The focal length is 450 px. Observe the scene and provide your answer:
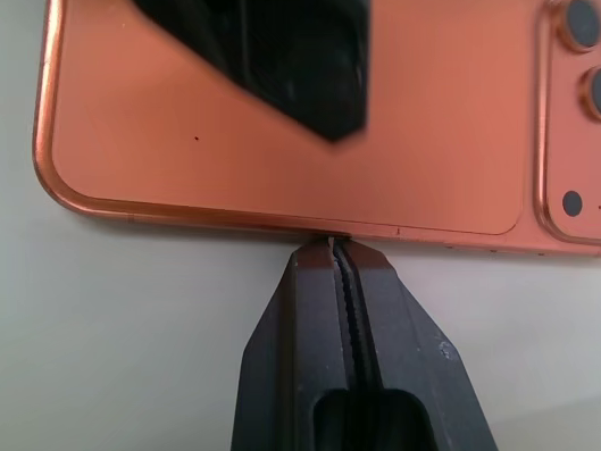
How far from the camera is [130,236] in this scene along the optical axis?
0.302 feet

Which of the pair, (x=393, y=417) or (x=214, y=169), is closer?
(x=393, y=417)

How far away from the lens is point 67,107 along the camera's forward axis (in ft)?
0.261

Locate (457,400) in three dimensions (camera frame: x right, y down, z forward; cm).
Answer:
(2.0, 2.3, 5.8)

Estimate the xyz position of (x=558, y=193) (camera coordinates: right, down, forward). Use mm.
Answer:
(67, -8, 117)

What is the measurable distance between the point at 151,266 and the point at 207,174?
0.024 metres

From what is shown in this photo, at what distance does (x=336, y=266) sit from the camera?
0.078 m

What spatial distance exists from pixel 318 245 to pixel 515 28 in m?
0.083

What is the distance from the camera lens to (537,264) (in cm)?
12.8

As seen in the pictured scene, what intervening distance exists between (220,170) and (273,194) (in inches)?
0.43

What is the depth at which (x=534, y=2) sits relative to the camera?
0.400 ft

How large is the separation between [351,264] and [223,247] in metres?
0.031

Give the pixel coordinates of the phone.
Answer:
(258, 144)

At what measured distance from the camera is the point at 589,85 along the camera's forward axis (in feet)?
0.404

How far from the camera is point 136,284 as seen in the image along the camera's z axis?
0.298 feet

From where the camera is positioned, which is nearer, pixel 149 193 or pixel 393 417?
pixel 393 417

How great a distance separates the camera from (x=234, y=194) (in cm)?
8.5

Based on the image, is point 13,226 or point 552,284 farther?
point 552,284
